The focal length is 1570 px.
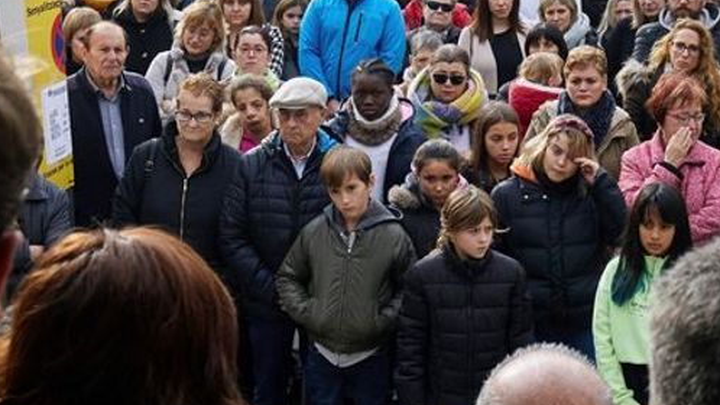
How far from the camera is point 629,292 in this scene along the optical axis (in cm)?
604

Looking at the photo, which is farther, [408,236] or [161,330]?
[408,236]

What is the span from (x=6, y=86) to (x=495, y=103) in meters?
5.92

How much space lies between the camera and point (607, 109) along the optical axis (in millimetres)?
7589

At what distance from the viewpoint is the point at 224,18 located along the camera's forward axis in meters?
9.05

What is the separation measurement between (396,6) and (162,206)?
3066mm

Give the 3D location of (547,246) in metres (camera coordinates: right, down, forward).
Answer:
(0.76, 0.18, 6.39)

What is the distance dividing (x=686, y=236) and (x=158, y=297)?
3629 millimetres

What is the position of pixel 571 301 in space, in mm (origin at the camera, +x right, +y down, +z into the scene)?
(857, 399, 6409)

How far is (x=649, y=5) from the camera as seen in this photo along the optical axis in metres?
9.30

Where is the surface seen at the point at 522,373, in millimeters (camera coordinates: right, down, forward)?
(360, 378, 3520)

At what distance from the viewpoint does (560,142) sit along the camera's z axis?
20.7ft

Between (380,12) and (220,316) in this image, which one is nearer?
(220,316)

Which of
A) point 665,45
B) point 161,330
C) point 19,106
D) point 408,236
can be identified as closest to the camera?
point 19,106

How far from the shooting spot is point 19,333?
9.24 ft

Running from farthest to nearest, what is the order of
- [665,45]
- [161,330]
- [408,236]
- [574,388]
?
[665,45], [408,236], [574,388], [161,330]

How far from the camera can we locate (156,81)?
8.53 m

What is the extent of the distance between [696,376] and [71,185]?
5832 millimetres

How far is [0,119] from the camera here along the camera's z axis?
144 cm

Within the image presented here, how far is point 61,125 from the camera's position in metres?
6.91

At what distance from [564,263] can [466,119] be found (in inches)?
60.8

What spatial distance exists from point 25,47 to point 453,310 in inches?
87.5

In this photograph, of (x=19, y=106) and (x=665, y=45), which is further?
(x=665, y=45)
